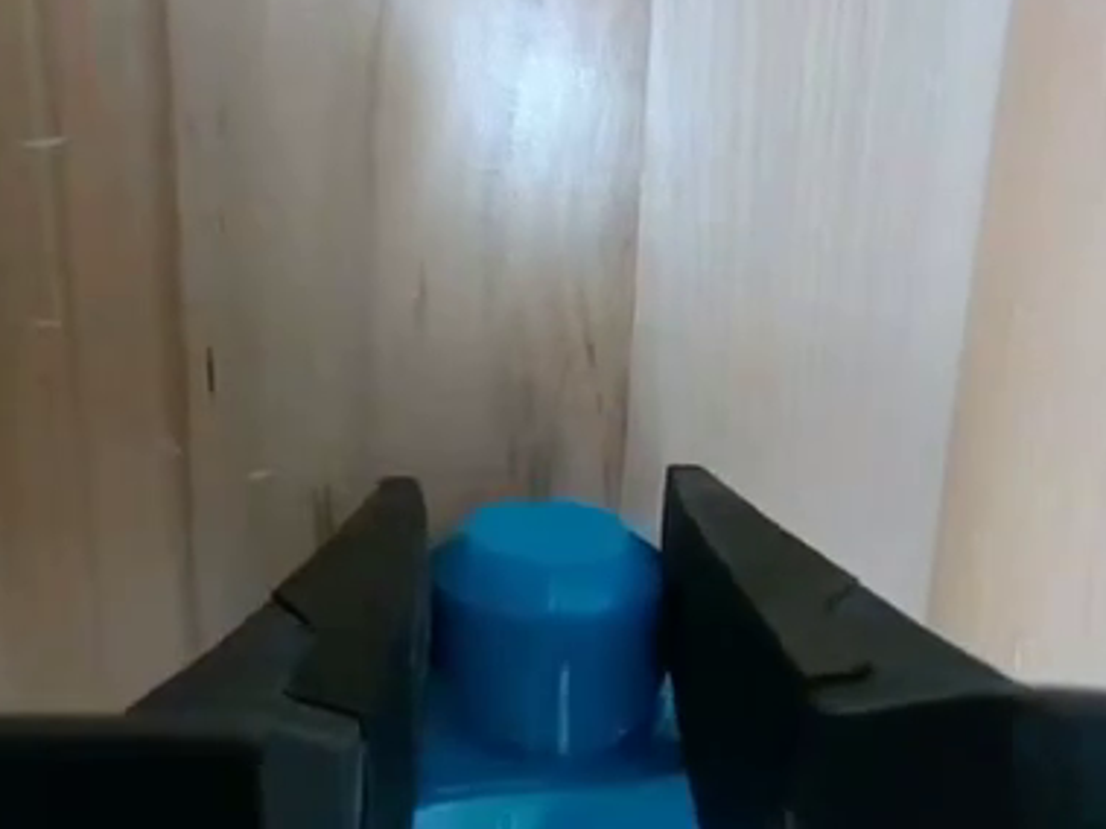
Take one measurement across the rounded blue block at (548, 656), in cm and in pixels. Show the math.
Real size ≈ 2.4 cm
Edges: (548, 503), (548, 754)
Size in pixels = 754 - 503 = 251 px
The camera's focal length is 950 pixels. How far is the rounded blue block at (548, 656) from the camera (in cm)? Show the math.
Distance = focal length × real size / size in pixels = 950 × 2.4 / 251 = 9.1 cm
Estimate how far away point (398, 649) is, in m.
0.076
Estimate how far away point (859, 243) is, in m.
0.110
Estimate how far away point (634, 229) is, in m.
0.107
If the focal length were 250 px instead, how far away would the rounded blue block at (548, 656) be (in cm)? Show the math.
Distance = focal length × real size / size in pixels = 250 × 2.4 / 251 = 2.4 cm
